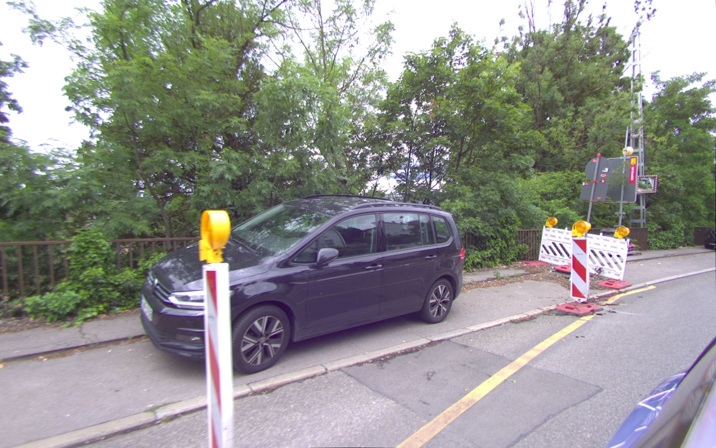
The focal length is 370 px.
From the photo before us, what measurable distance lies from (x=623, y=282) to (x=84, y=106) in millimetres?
10743

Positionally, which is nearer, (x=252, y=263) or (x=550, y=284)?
(x=252, y=263)

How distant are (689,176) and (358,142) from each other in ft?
54.1

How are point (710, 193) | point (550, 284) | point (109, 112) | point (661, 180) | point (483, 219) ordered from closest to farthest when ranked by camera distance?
point (109, 112)
point (550, 284)
point (483, 219)
point (661, 180)
point (710, 193)

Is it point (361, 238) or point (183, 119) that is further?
point (183, 119)

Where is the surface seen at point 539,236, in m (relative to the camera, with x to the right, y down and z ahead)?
(5.81, 0.51, 11.56)

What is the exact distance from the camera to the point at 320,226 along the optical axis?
4064 mm

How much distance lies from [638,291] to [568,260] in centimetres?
196

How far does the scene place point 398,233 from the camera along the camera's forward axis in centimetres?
561

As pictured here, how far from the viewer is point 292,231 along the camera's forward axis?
548 cm

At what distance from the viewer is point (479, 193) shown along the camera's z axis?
974cm

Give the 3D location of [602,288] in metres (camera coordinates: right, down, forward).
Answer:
(5.46, 1.44, 8.10)

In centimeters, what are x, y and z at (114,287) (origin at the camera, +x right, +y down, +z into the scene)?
(-314, 86, 487)

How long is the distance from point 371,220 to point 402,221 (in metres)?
1.96

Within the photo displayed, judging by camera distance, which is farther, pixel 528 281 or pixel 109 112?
pixel 528 281

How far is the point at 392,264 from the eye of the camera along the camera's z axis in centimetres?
455

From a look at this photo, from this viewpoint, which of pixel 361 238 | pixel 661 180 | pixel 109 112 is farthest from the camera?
pixel 661 180

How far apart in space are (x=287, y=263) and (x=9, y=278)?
11.3ft

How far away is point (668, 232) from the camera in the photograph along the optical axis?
1602 centimetres

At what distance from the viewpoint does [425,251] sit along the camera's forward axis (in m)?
5.00

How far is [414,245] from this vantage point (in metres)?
5.03

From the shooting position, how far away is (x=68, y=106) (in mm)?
5190

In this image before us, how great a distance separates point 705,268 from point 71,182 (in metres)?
16.0
